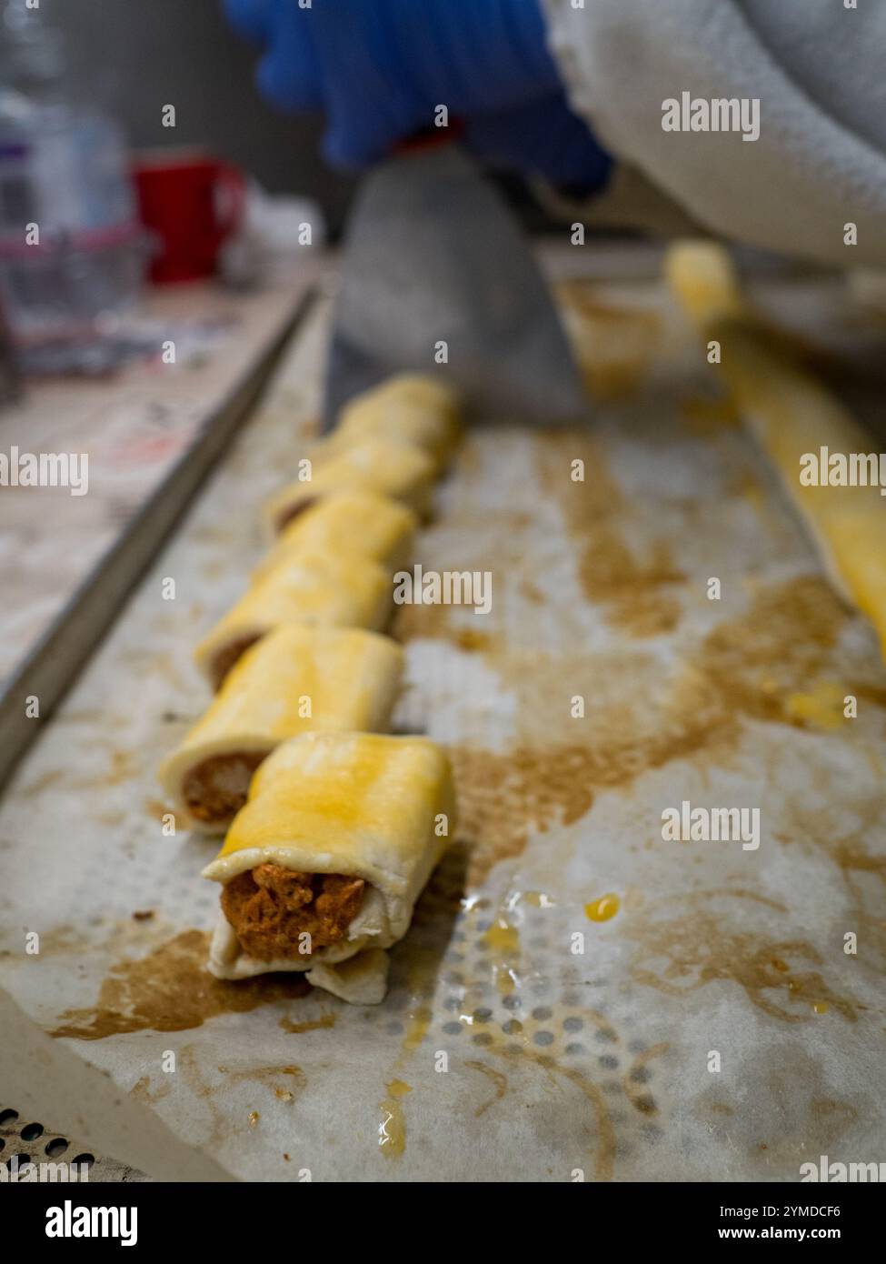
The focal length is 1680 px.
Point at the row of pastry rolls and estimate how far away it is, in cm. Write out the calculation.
Pixel: (323, 716)
Edges: (292, 968), (368, 392)
Apparent size = √((368 − 292)² + (968 − 392)²) = 581 px
Real size ≈ 15.7 cm
Depth = focal length × real size ÷ apparent size = 1680 × 15.7 ÷ 581 = 45.4 cm
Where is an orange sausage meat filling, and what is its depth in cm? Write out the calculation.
Pixel: (290, 909)
Edges: (223, 914), (362, 903)
Apparent size = √((362 − 223)² + (914 − 903)²) = 139 px
Real size ≈ 3.3 cm
Depth = focal length × real size ÷ apparent size = 1680 × 3.3 ÷ 139 = 39.9 cm
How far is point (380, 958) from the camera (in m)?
0.41
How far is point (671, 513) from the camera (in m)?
0.62
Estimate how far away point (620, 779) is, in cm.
47.3
